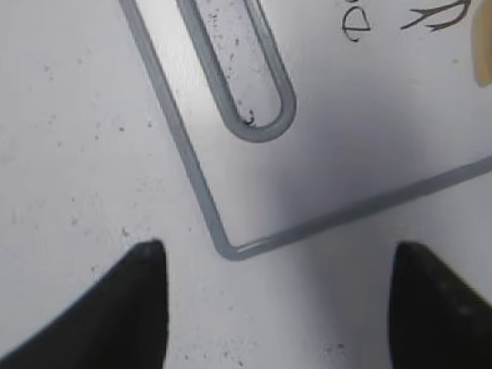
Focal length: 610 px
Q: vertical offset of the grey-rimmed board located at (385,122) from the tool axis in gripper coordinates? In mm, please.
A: Move 38 mm down.
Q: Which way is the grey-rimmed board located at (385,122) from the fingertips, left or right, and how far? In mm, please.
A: Around 57 mm right.
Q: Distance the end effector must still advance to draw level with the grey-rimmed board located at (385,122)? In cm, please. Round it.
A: Approximately 20 cm.
